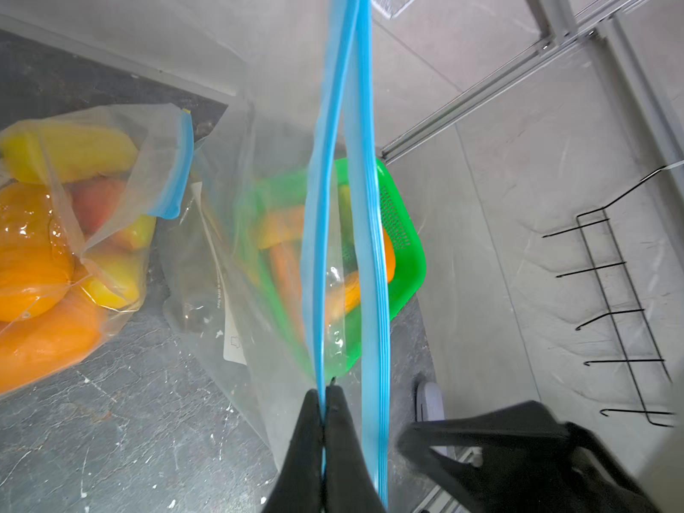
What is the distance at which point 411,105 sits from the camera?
2.198 feet

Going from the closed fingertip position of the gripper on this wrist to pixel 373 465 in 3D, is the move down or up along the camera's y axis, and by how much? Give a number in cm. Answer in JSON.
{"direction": "down", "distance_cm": 2.9}

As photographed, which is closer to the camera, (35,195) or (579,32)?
(35,195)

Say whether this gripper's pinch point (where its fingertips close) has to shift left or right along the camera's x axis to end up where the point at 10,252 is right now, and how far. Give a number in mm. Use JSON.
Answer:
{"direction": "left", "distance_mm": 229}

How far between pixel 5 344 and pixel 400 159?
83.8 cm

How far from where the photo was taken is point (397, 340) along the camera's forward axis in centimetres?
63.8

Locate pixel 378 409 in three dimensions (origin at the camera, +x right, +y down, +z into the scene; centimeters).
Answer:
(1.4, 5.5, 11.4)

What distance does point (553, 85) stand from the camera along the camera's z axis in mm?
591

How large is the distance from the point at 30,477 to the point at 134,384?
0.093 metres

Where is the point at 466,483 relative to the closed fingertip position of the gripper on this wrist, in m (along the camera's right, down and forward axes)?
(0.072, 0.067, 0.066)

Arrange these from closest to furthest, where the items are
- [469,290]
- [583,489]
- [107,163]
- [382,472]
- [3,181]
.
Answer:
[382,472] → [583,489] → [3,181] → [107,163] → [469,290]

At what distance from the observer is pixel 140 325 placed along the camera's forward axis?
1.057ft

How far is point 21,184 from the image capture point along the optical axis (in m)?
0.206

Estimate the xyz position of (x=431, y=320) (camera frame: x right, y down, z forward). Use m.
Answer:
(0.239, 0.159, 0.797)

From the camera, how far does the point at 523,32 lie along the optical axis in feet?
1.780

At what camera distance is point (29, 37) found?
12.15 inches

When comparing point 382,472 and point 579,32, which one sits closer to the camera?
point 382,472

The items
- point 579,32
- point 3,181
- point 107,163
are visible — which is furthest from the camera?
point 579,32

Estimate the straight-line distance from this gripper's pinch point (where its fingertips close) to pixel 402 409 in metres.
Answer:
0.562

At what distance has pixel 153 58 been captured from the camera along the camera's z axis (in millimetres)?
402

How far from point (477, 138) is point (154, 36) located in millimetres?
667

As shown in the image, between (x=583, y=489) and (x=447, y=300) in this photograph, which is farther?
(x=447, y=300)

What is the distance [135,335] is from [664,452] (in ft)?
2.659

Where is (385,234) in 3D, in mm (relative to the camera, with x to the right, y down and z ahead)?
(89, -44, 600)

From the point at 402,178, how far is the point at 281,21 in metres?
0.525

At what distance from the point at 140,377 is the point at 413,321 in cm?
54.9

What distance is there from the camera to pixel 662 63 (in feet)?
1.606
